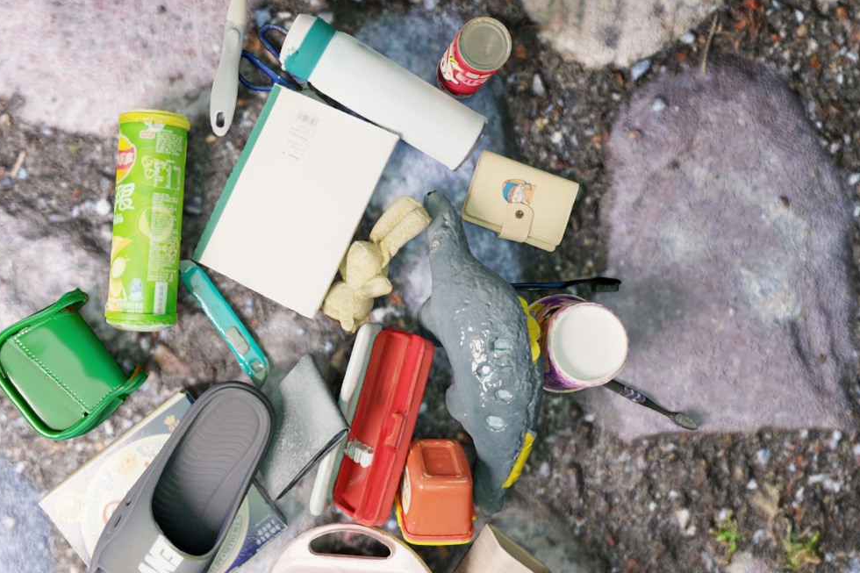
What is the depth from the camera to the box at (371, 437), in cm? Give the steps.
Edges: (400, 329), (347, 515)
True size across the view ≈ 20.0 cm
Size in pixels = √((400 − 347)² + (515 − 329)²) = 193 px
Focal length ≈ 810 px
Distance from the camera = focal length × true size / size in pixels = 810 × 20.0 / 193 = 83.9 cm
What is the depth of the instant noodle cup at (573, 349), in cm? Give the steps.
Edges: (541, 343), (629, 343)
True size across the view ≈ 9.3 cm
Size in pixels = 629 − 541 = 88 px
Distance from the camera = focal length × true size / size in pixels = 810 × 9.3 / 88 = 85.6 cm
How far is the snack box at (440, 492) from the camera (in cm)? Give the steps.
Edges: (435, 439), (435, 545)
True size across the view ≈ 10.9 cm
Size in pixels = 545 − 439 = 106 px
Distance from the camera = focal length × true size / size in pixels = 810 × 10.9 / 106 = 83.3 cm
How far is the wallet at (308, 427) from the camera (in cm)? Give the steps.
Edges: (308, 354), (273, 499)
True size across the view ≈ 15.1 cm
Size in pixels = √((308 − 273)² + (499 − 354)²) = 149 px
Distance from the camera = focal length × true size / size in pixels = 810 × 15.1 / 149 = 82.1 cm
